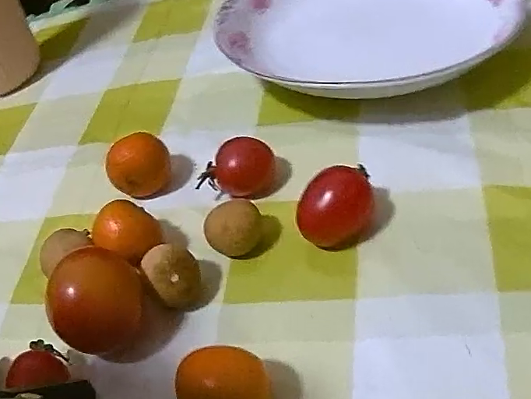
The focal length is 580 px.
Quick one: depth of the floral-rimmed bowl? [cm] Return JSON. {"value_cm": 34.2}
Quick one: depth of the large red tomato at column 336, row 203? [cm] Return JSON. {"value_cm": 23.4}
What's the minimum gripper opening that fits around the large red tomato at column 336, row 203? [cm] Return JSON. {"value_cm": 3.1}
